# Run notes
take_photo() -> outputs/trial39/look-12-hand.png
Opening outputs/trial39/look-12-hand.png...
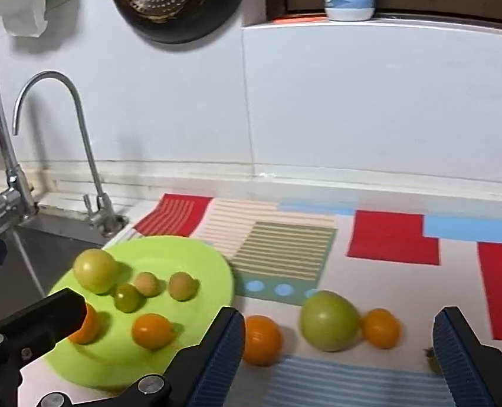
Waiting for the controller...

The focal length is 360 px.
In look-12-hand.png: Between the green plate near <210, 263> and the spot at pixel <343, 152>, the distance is twenty-two centimetres.
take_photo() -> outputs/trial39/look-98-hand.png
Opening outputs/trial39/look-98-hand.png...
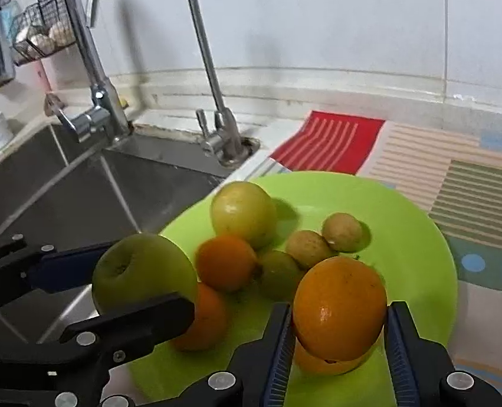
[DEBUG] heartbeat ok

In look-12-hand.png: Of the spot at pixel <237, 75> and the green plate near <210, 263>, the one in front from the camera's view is the green plate near <210, 263>.
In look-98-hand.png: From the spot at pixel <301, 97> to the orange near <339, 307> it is thirty-six centimetres.
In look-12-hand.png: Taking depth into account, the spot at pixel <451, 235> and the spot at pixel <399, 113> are sixteen centimetres apart.
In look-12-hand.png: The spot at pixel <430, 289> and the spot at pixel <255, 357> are nineteen centimetres apart.
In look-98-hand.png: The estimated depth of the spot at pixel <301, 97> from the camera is forty-two centimetres.
